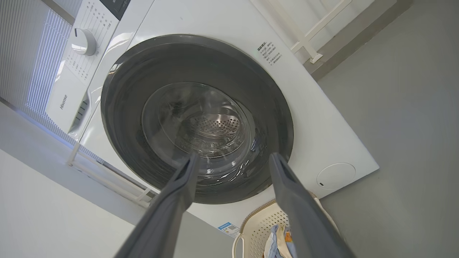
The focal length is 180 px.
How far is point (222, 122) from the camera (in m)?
0.500
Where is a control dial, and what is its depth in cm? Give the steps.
Pixel: (84, 41)
Endpoints: (70, 40), (96, 43)
Apparent size = √((96 - 70)² + (43 - 40)²) = 26 px
Physical size ≈ 5.2 cm
Distance from the camera = focal length × physical size / apparent size = 180 × 5.2 / 26 = 36.0 cm
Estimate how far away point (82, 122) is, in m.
0.475
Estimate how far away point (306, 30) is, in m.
1.068
